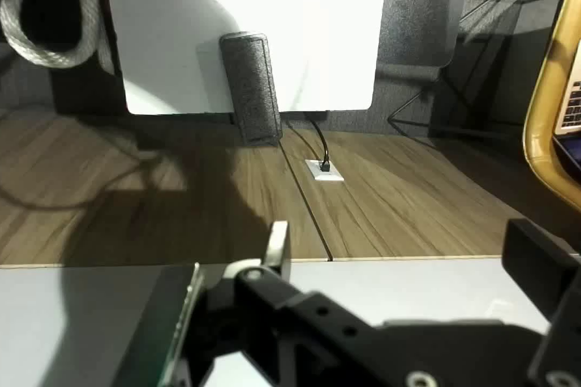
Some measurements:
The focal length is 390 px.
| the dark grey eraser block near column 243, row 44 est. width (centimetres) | 5.2 |
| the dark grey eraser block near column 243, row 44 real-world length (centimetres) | 12.8 |
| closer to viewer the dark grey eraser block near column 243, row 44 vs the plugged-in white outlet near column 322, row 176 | dark grey eraser block |
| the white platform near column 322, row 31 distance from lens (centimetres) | 46.1 |
